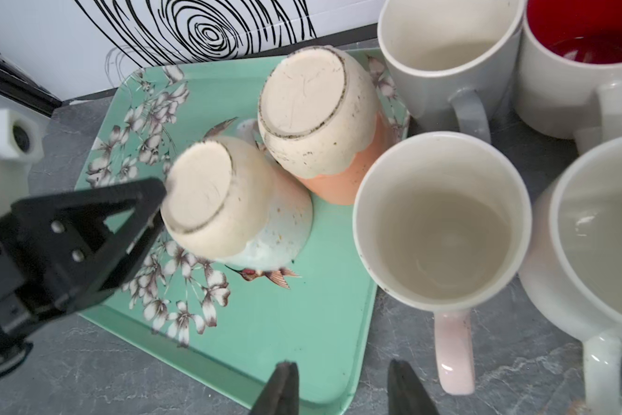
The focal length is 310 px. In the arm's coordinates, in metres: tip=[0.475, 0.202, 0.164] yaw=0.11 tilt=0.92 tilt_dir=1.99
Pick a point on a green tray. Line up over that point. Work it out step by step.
Green tray: at (292, 333)
Where the gripper would land: (421, 357)
Offset right in the picture: about -0.106 m
Offset up in the picture: about 0.016 m
Picture right, in the arm's axes = (cos(yaw), sin(yaw)) = (cos(0.11), sin(0.11)) = (0.994, 0.110)
Picture up, in the arm's axes = (-sin(yaw), cos(yaw)) = (-0.110, 0.994)
Move = offset right * picture right + offset up * picture up = -0.106 * (0.994, 0.110) + 0.016 * (-0.110, 0.994) = (-0.107, 0.004) m
New position = tip + move = (0.475, 0.202) + (-0.107, 0.004) = (0.368, 0.206) m
Length of the move = sqrt((-0.107)^2 + 0.004^2) = 0.107 m
Lined up before moving (within 0.02 m)? 0.107 >= 0.02, so no
